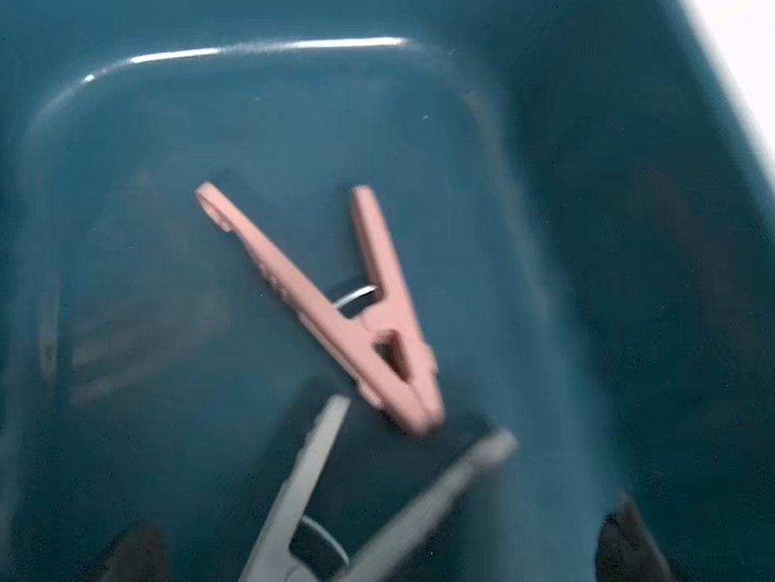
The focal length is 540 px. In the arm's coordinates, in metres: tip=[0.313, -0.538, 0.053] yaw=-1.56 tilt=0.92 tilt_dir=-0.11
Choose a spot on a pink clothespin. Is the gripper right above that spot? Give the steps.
Pink clothespin: pixel (397, 383)
Going straight down, the gripper lands at: (358, 520)
Error right in the image ≈ 0.007 m
Error up in the image ≈ 0.026 m
Image right, in the arm's axes = (cos(yaw), sin(yaw)) = (cos(-1.56), sin(-1.56)) = (0.011, -1.000)
Image up, in the arm's axes = (-sin(yaw), cos(yaw)) = (1.000, 0.011)
Move = error right × image right + error up × image up = 0.007 × (0.011, -1.000) + 0.026 × (1.000, 0.011) = (0.026, -0.007) m
Target = tip + move = (0.313, -0.538) + (0.026, -0.007) = (0.339, -0.545) m
Length of the move = √(0.026² + (-0.007)²) = 0.027 m
Lined up (within 0.02 m)? 0.027 ≥ 0.02, so no
